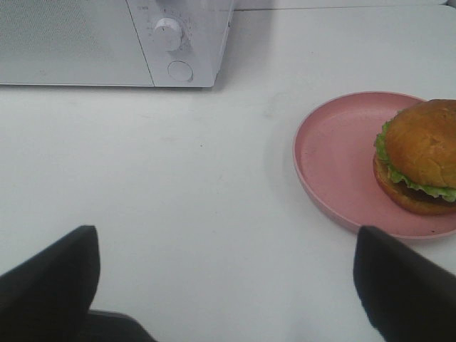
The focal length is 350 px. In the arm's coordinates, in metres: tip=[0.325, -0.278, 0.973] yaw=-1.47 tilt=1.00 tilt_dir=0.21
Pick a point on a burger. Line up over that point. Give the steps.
Burger: pixel (420, 157)
Spot straight below the gripper: below the picture
Offset right in the picture ≈ 0.152 m
Offset up in the picture ≈ 0.140 m
Picture right, in the arm's axes = (cos(yaw), sin(yaw)) = (cos(-1.47), sin(-1.47)) = (0.101, -0.995)
Picture up, in the arm's axes = (-sin(yaw), cos(yaw)) = (0.995, 0.101)
Move = offset right · picture right + offset up · picture up = 0.152 · (0.101, -0.995) + 0.140 · (0.995, 0.101) = (0.155, -0.137) m
Target = tip + move = (0.325, -0.278) + (0.155, -0.137) = (0.480, -0.415) m
Distance to move = √(0.155² + (-0.137)²) = 0.207 m
Lined up already (within 0.02 m)? 0.207 ≥ 0.02, so no
